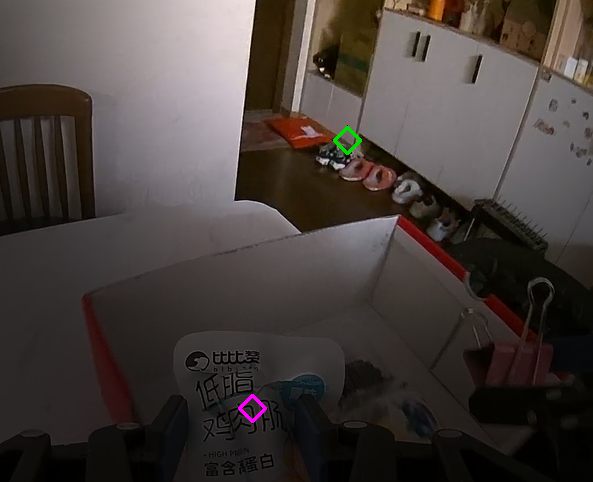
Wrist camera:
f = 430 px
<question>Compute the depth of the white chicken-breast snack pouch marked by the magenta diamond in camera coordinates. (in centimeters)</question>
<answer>13.8cm</answer>
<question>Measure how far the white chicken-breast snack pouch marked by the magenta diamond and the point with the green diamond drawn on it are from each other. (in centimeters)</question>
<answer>266.4cm</answer>
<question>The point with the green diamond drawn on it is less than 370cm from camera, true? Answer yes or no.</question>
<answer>yes</answer>
